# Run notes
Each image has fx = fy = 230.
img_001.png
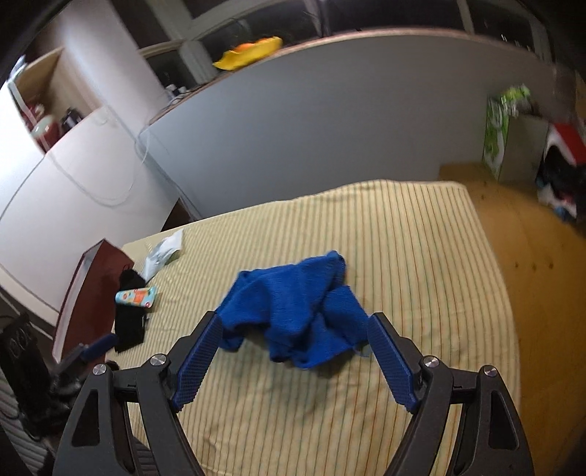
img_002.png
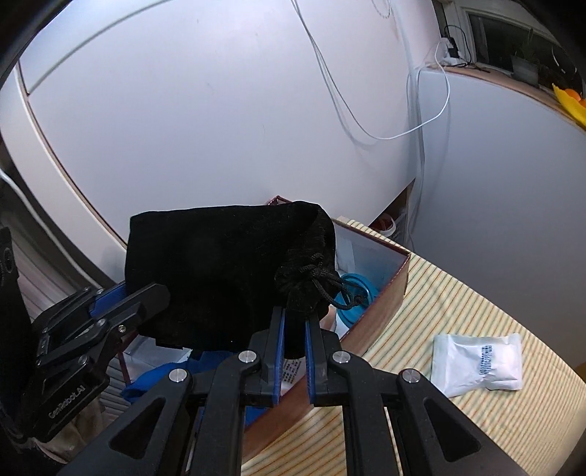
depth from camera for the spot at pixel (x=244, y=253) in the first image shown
304 mm

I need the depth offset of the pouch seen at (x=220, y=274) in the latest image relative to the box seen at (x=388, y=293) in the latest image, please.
-32 mm

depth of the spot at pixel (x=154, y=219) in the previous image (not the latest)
700 mm

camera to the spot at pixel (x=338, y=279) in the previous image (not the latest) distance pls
214 mm

